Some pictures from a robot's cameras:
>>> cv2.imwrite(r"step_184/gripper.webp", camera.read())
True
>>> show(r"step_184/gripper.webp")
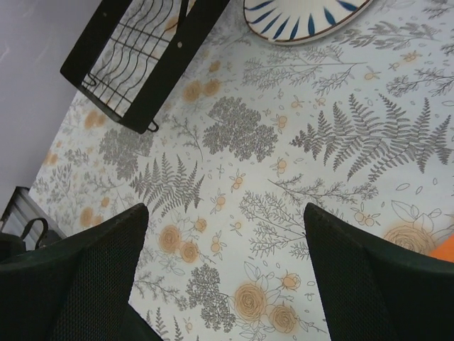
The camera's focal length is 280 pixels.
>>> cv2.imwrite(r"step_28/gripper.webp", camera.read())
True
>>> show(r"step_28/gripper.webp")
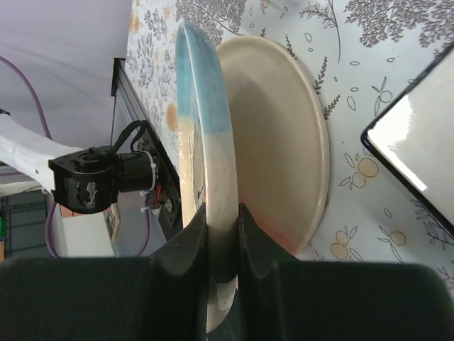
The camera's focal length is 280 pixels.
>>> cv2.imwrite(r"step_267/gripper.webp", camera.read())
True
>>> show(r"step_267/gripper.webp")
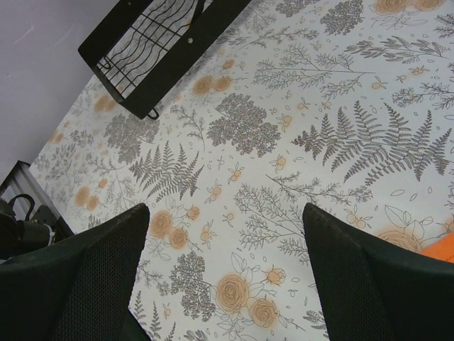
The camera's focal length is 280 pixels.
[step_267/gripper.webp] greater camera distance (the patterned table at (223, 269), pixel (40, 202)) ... pixel (40, 202)
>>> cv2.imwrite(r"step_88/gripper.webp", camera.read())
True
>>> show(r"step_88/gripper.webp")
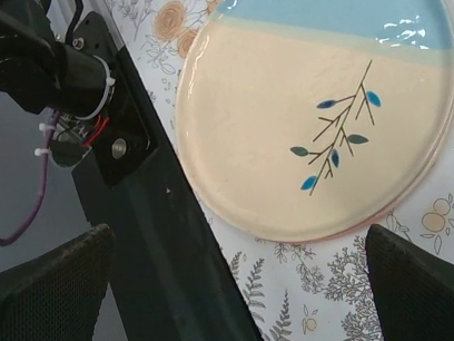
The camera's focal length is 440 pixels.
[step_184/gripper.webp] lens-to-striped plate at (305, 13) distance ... 373 millimetres
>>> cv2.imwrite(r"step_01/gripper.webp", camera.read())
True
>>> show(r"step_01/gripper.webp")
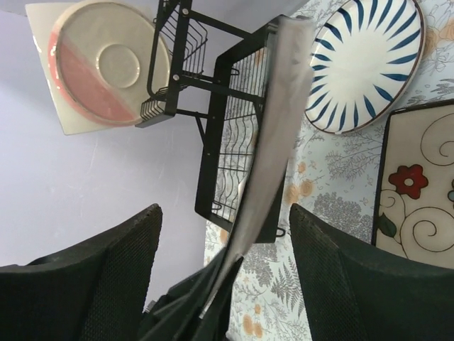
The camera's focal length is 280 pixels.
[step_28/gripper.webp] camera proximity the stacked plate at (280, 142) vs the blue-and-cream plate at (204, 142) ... the blue-and-cream plate
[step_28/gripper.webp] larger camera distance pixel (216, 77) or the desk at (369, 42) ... the desk at (369, 42)
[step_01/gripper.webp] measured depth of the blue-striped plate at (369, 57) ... 384 millimetres
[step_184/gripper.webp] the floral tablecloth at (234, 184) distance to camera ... 367 millimetres
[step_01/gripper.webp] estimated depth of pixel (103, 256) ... 80 millimetres
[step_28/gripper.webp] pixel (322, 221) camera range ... 198 millimetres
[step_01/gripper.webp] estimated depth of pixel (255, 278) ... 586 millimetres
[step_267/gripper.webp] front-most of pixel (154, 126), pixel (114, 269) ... pixel (114, 269)
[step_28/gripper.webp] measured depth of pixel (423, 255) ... 146 millimetres
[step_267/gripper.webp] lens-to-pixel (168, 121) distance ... 476 millimetres
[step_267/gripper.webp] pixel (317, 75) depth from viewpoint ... 365 millimetres
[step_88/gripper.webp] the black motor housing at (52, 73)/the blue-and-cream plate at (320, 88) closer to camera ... the blue-and-cream plate
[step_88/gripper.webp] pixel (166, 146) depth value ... 391 millimetres
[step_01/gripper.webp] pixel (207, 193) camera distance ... 729 millimetres
